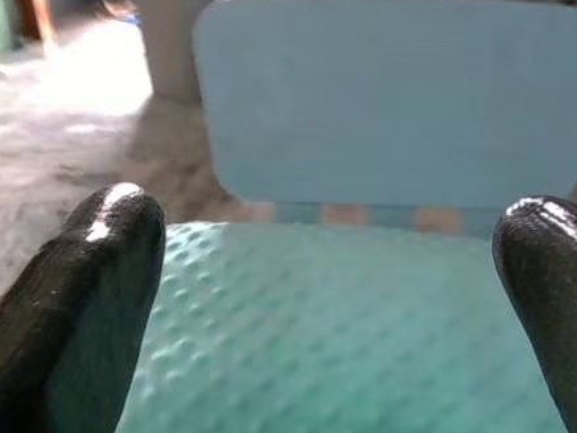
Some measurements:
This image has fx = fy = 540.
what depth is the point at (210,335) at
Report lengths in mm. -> 383
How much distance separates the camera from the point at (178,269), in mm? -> 442
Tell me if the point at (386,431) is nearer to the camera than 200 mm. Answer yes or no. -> No.
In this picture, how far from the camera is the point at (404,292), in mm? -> 402
